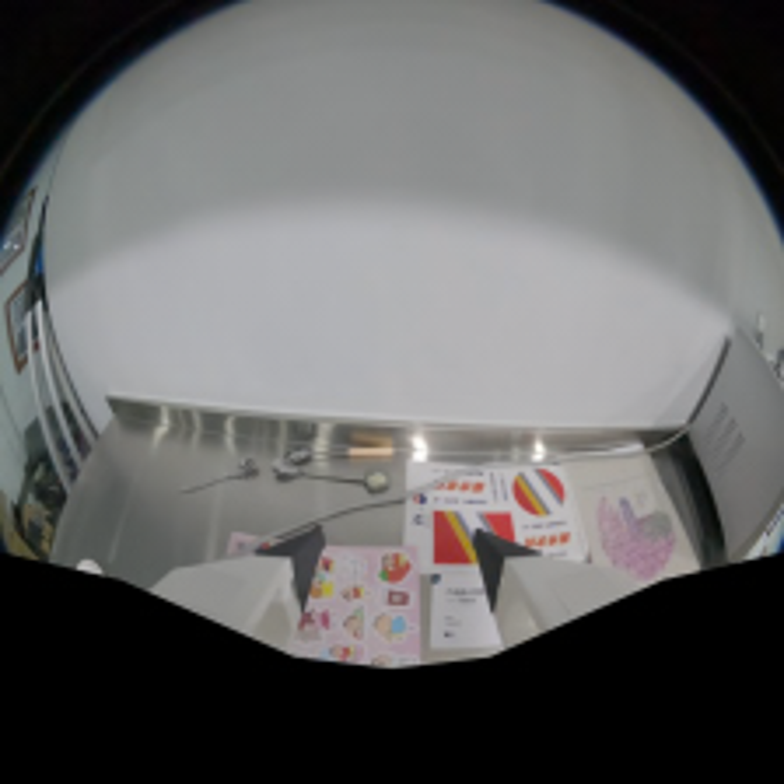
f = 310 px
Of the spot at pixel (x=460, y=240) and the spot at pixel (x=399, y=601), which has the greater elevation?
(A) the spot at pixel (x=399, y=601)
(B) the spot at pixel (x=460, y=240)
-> (B) the spot at pixel (x=460, y=240)
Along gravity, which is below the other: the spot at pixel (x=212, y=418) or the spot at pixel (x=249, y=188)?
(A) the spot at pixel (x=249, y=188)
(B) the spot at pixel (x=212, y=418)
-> (B) the spot at pixel (x=212, y=418)
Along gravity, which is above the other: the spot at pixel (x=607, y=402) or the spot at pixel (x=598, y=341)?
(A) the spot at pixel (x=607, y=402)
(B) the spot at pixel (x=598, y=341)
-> (B) the spot at pixel (x=598, y=341)
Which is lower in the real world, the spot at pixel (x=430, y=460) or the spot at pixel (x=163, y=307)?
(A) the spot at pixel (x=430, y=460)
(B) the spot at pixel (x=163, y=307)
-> (A) the spot at pixel (x=430, y=460)
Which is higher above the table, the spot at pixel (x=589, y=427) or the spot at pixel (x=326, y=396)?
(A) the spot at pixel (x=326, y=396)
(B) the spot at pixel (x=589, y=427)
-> (A) the spot at pixel (x=326, y=396)
